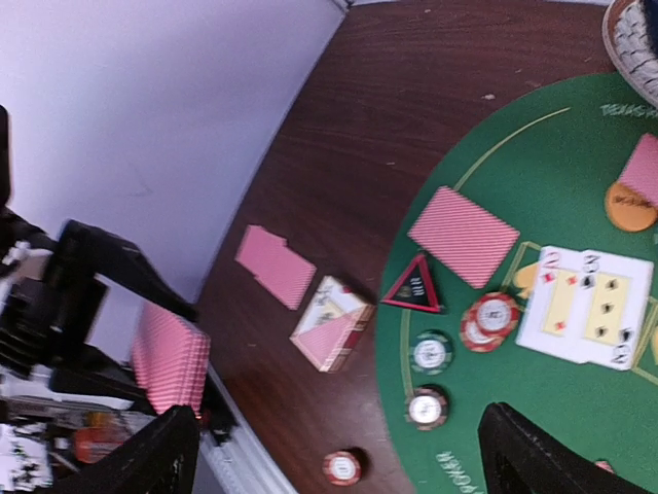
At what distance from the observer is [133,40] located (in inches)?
16.56

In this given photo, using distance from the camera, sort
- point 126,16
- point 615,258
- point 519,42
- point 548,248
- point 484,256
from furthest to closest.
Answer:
point 126,16 > point 519,42 > point 484,256 > point 548,248 > point 615,258

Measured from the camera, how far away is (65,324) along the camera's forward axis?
6.46 inches

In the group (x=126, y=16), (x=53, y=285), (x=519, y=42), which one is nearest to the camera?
(x=53, y=285)

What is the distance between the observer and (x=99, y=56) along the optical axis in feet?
1.309

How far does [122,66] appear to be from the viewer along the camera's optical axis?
430mm

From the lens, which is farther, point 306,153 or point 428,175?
point 306,153

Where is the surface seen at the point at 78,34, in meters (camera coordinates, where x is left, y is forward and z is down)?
(0.387, 0.363, -0.318)

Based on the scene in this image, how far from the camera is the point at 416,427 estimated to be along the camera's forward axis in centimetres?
29.7

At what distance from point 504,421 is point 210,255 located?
0.667 m

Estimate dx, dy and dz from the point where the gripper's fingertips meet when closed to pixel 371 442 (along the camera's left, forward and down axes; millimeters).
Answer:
(-38, 233, 152)

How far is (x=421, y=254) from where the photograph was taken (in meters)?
0.346

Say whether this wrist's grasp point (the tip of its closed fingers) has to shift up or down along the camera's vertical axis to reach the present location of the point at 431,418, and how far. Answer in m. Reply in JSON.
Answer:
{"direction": "down", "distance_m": 0.103}

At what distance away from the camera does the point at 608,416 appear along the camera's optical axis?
0.192 metres

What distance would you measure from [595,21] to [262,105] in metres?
0.546

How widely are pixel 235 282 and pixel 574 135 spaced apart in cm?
50.9

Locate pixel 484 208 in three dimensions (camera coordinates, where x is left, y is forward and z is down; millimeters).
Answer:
(-145, 314, -35)

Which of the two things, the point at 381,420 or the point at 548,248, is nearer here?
the point at 548,248

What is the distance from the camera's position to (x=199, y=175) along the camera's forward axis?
59.3cm

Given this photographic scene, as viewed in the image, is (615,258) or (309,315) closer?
(615,258)

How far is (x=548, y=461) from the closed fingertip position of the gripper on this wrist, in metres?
0.058

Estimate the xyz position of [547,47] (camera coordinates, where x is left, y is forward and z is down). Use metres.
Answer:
(-0.241, 0.299, -0.222)

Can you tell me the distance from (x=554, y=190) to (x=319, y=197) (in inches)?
11.88

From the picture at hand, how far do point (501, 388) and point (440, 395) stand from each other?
5.6cm

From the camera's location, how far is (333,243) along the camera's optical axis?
435 millimetres

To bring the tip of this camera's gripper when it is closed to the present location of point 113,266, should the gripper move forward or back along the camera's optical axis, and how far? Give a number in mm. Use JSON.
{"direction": "forward", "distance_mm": 87}

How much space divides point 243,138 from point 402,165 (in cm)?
34.1
